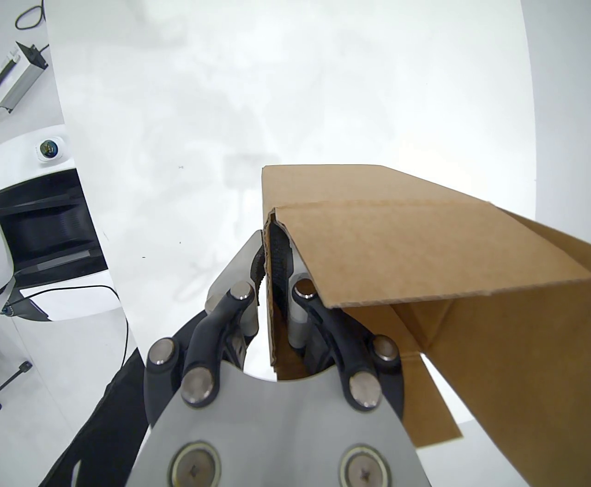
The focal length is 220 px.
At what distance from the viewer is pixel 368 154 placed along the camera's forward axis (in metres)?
0.267

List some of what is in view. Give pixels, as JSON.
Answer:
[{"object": "brown cardboard carton", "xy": [407, 239]}]

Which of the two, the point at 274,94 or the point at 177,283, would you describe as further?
the point at 177,283

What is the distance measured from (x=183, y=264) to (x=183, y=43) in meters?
0.262

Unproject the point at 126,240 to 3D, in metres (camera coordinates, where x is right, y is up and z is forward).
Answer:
(-0.208, -0.006, 0.282)

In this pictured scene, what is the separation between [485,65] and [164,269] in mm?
482

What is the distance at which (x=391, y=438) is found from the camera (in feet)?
0.160

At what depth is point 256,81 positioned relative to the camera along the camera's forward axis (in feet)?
0.818

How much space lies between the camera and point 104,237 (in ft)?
0.919

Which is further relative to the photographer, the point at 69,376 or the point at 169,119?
the point at 69,376

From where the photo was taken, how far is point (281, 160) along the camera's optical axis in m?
0.267

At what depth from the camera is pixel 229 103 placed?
0.253 metres

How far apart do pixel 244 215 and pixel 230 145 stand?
0.085m

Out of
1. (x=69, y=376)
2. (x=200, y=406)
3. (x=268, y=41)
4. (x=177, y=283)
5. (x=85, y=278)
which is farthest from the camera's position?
(x=69, y=376)

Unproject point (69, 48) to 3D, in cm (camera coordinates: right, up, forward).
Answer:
(-25.7, 22.3, 23.2)

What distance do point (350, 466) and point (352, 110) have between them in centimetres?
29.7

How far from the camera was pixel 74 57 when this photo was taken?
23.4cm

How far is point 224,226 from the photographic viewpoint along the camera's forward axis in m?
0.282
